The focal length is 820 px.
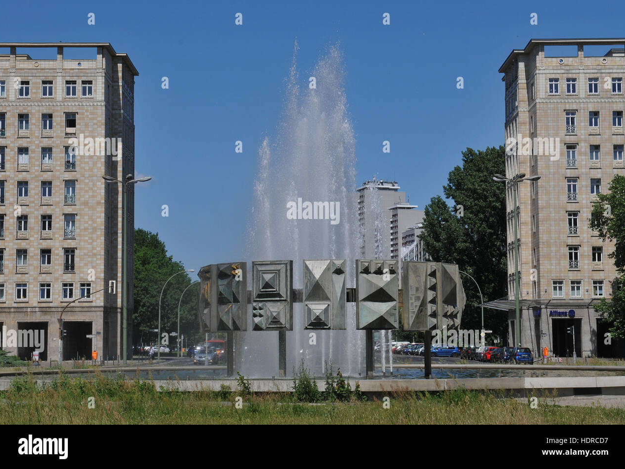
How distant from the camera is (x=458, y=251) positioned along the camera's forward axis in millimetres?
79737

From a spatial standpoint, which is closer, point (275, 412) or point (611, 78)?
point (275, 412)

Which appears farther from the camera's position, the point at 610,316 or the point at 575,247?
the point at 575,247

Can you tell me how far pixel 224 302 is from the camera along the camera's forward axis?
79.5 feet

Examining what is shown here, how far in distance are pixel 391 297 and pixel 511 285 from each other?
2126 inches

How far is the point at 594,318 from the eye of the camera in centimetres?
6685

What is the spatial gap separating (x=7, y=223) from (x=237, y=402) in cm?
5761

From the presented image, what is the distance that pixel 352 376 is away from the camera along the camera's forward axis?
994 inches

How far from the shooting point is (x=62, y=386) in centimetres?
1988

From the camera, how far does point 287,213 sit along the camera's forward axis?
118 ft

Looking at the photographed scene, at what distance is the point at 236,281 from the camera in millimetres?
23986

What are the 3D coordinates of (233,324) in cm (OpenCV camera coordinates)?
(-232, 264, 2394)

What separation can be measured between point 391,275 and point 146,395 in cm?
809

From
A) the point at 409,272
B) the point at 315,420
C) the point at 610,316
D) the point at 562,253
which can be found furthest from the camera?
the point at 562,253

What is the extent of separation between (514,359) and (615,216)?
11.6 meters

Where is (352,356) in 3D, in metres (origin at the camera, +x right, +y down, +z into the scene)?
(1.48, 4.50, 30.25)

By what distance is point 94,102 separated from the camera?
6995cm

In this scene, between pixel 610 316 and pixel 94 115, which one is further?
pixel 94 115

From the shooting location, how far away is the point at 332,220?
35.8 meters

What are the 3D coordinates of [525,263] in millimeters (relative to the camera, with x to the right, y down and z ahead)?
(18532, 2520, 70921)

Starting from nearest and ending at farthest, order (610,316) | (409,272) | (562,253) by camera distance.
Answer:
(409,272)
(610,316)
(562,253)

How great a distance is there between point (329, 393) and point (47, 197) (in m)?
56.1
